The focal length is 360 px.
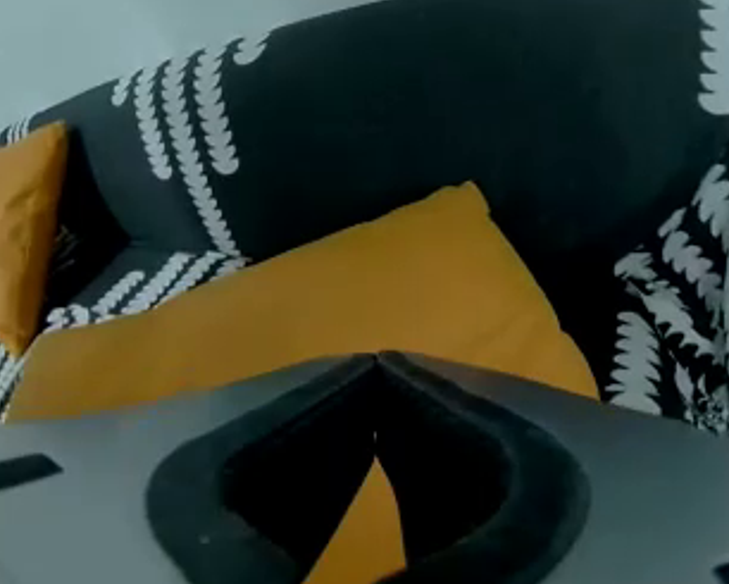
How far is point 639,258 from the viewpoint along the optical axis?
315 millimetres

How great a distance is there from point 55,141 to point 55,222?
0.464 feet

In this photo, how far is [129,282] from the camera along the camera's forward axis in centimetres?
58.0

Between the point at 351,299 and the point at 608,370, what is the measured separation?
0.790 feet

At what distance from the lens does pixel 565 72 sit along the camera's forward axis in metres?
0.228

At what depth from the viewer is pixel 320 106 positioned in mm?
322

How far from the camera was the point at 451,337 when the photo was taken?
224 millimetres

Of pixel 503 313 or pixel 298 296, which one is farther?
pixel 298 296

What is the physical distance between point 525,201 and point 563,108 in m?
0.095

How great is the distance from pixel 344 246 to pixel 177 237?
406mm

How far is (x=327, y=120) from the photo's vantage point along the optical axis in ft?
1.077

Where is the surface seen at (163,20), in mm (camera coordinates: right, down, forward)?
(-278, -335, 347)

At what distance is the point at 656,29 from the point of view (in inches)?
7.13

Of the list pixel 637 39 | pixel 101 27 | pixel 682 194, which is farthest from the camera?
pixel 101 27

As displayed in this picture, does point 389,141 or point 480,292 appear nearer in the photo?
point 480,292

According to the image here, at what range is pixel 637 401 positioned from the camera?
0.272 metres

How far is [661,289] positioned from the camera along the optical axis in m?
0.307

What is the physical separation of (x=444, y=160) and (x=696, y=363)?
0.305 m

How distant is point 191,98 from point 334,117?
200mm

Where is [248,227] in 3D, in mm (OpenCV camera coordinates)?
(-159, -82, 478)

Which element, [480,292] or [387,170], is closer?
[480,292]

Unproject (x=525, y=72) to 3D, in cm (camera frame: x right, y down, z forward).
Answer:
(13.5, -17.3, 23.9)

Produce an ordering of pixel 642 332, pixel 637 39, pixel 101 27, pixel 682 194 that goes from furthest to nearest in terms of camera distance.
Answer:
1. pixel 101 27
2. pixel 642 332
3. pixel 682 194
4. pixel 637 39
